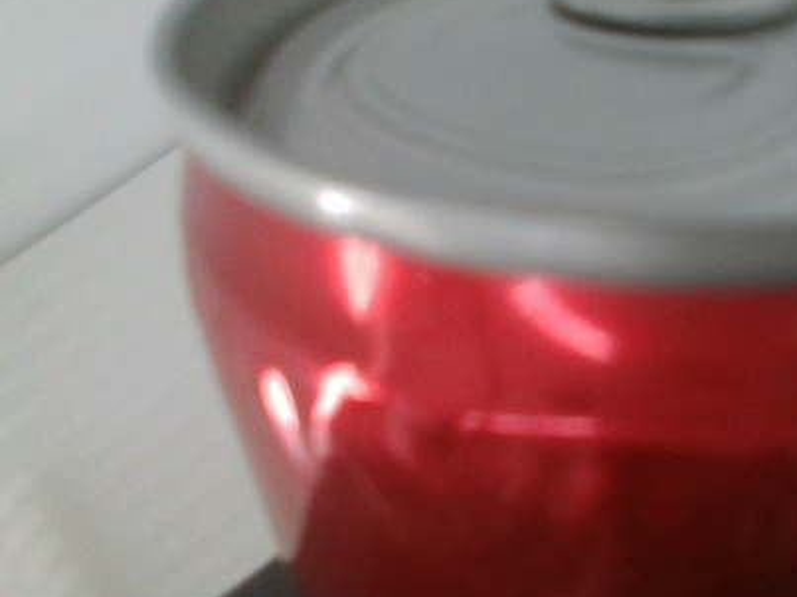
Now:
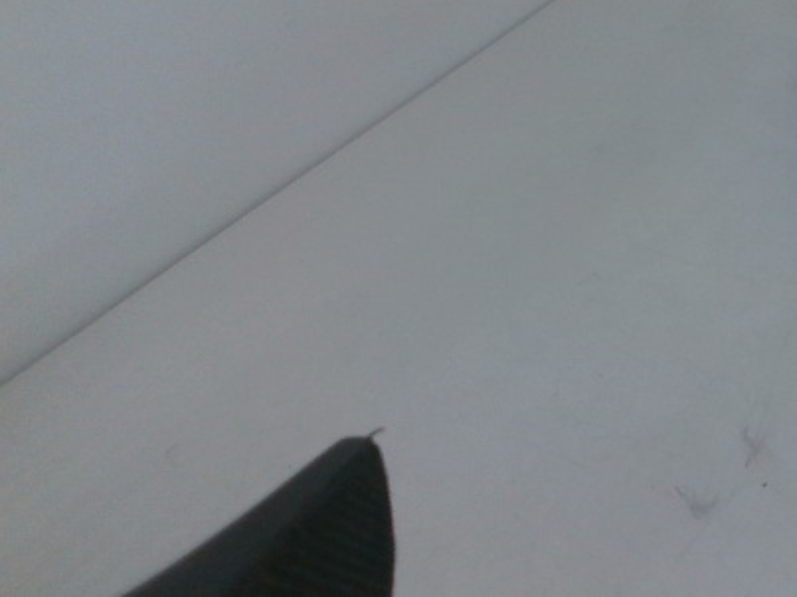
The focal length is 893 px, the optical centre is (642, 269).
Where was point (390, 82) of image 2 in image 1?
out of view
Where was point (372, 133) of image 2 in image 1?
out of view
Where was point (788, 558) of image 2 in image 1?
out of view
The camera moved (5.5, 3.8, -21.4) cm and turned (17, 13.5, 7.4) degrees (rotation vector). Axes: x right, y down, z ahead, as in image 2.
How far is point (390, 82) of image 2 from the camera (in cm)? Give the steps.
Match in image 1: out of view, so can't triangulate
Estimated depth ≈ 66.4 cm
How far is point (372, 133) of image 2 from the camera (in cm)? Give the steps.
Match in image 1: out of view, so can't triangulate
Estimated depth ≈ 67.3 cm
